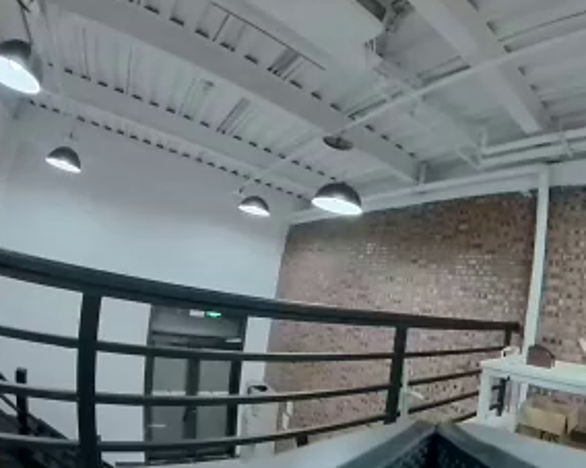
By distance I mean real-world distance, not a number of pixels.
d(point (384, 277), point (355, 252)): 1.18 m
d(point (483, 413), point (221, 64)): 5.00 m
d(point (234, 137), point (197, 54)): 3.04 m
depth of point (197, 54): 4.04 m
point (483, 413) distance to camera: 2.07 m
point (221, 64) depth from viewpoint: 4.17 m
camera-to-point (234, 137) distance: 7.08 m
